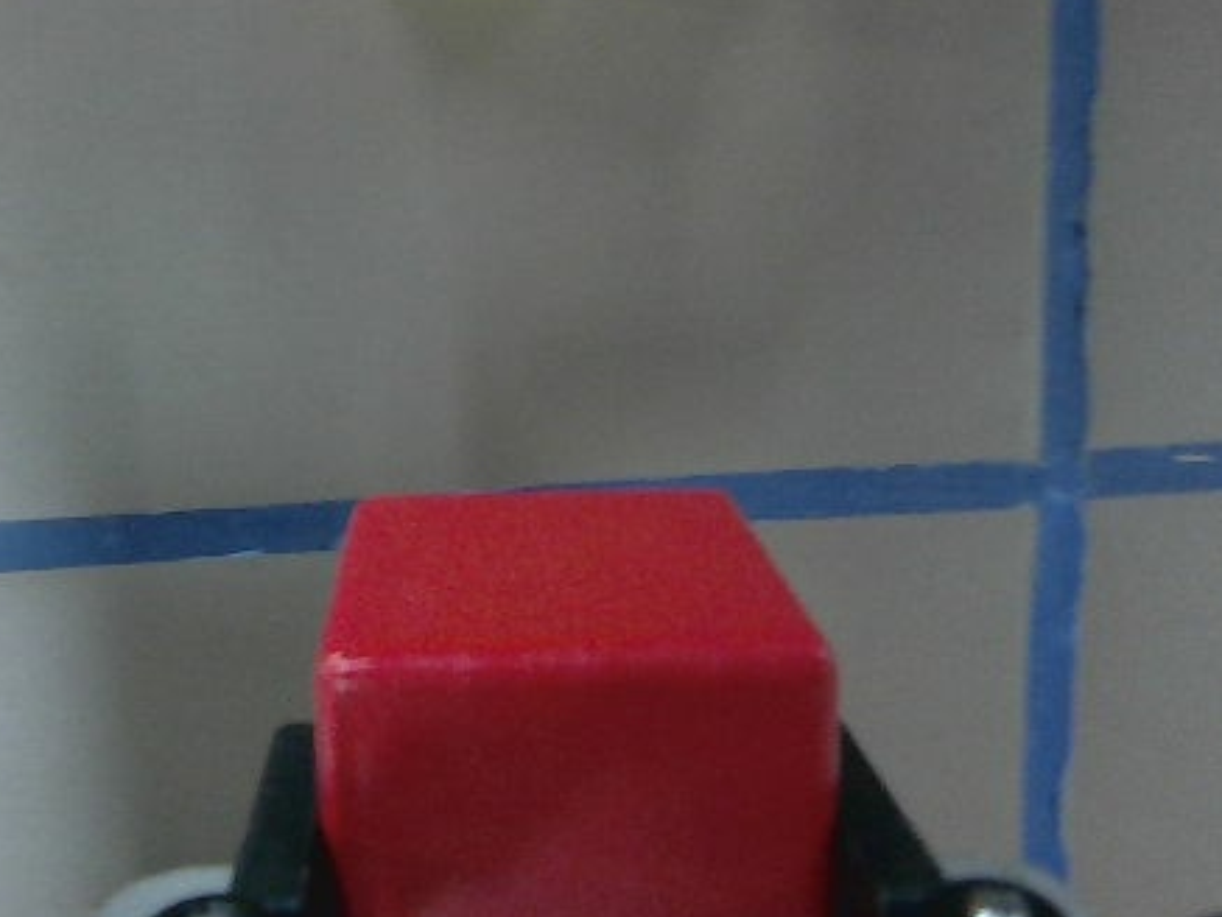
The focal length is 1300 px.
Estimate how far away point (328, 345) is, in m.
0.250
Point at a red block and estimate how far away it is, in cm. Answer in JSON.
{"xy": [580, 705], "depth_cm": 12.4}
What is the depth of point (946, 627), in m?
0.259
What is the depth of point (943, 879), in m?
0.116
